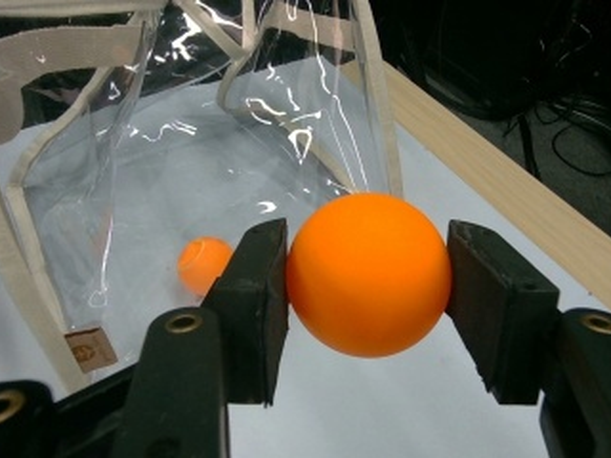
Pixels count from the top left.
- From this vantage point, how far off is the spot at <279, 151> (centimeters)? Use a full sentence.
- The estimated depth of the spot at <279, 151> from the camera is 40.6 centimeters.
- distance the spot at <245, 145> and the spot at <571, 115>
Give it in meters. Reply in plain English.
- Straight-line distance, the spot at <245, 145> to the spot at <571, 115>: 1.661 meters.
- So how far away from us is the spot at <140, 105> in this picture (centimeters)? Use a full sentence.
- The distance from the camera to the spot at <140, 105> is 40.7 centimeters.
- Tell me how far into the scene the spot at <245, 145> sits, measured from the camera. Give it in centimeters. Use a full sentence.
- The depth of the spot at <245, 145> is 40.9 centimeters.
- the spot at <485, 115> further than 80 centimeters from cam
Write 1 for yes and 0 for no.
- 1
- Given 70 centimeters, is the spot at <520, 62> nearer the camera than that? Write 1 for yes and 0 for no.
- 0
